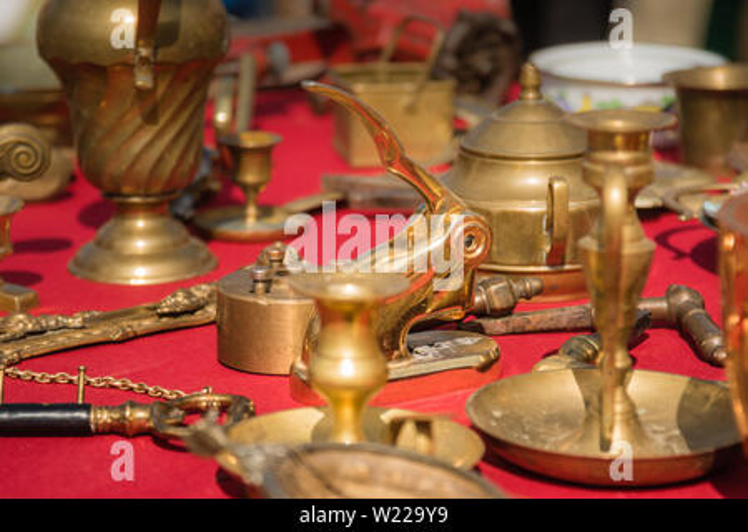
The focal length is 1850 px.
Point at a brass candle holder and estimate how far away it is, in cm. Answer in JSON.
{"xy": [610, 393], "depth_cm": 86.8}
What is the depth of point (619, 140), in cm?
83.3
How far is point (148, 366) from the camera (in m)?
1.050
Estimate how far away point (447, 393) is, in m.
1.000
